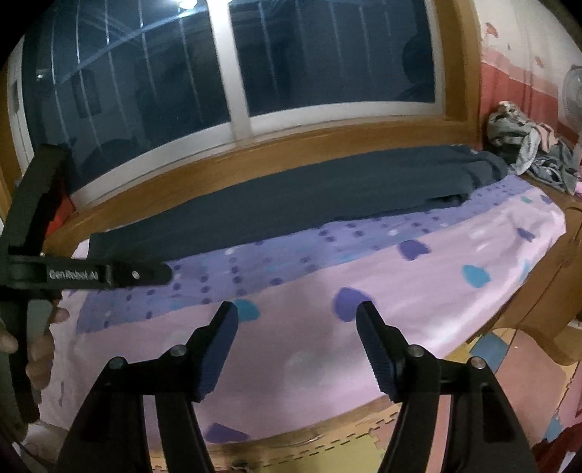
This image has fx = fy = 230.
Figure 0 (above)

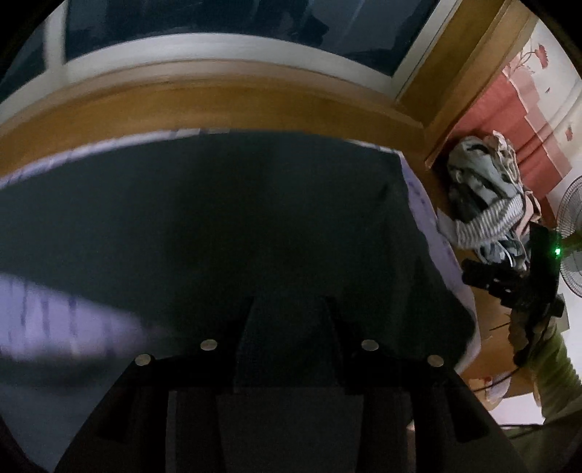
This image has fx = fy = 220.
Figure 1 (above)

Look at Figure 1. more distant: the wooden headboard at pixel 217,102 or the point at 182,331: the wooden headboard at pixel 217,102
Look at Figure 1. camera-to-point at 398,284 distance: 23.7cm
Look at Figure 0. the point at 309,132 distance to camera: 47.0cm
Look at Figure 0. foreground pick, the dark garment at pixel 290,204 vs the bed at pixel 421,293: the bed
